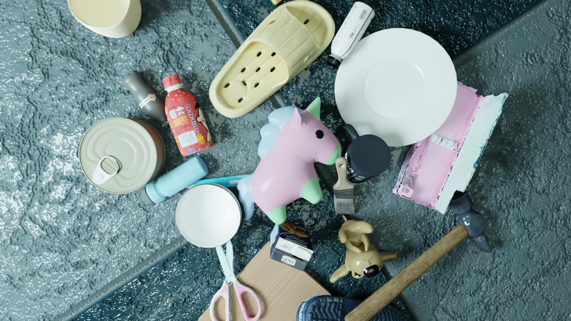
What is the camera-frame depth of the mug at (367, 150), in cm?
71.6
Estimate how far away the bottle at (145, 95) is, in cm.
71.9
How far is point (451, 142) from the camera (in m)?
0.669
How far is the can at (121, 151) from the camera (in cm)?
70.9
